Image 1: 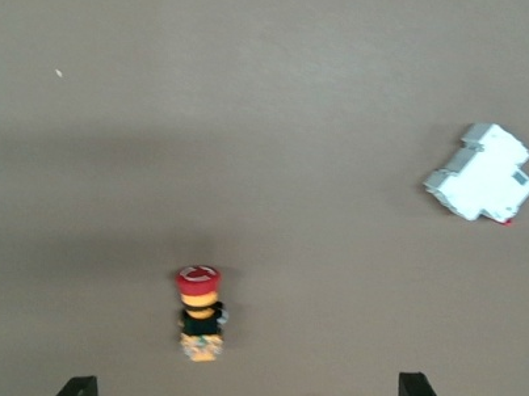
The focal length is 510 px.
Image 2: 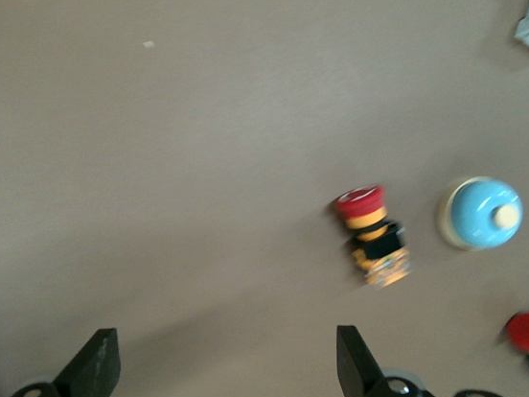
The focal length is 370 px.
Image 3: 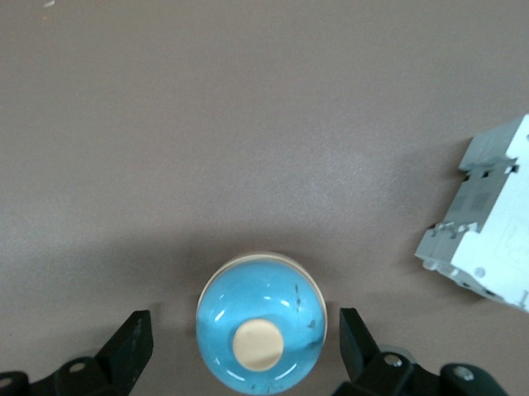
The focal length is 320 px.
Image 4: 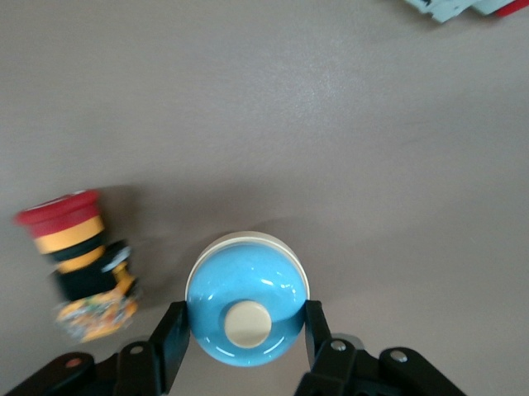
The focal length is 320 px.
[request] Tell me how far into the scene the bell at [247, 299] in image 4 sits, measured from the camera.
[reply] 5.3 inches
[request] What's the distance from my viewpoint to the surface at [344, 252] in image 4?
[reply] 8.0 inches
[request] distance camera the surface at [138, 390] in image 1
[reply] 18.7 inches
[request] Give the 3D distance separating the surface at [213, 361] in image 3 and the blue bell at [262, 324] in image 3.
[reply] 1.0 inches
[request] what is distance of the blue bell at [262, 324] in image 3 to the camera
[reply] 5.0 inches
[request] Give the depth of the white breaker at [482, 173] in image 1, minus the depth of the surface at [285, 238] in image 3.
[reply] 10.1 inches
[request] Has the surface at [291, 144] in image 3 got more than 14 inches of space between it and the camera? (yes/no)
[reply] No
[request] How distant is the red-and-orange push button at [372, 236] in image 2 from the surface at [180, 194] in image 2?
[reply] 6.2 inches
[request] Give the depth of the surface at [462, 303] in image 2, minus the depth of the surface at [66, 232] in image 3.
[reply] 7.1 inches
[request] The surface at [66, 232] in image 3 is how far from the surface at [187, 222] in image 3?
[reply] 2.5 inches
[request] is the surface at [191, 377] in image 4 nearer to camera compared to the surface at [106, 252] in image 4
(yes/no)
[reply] No
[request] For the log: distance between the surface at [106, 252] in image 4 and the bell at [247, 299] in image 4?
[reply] 3.6 inches
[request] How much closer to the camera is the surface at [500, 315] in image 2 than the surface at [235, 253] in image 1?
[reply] 3.9 inches
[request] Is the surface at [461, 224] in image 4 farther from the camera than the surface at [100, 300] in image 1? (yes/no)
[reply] No
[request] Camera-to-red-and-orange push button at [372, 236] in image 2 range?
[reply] 11.8 inches
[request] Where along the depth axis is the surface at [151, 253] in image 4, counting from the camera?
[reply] 7.6 inches
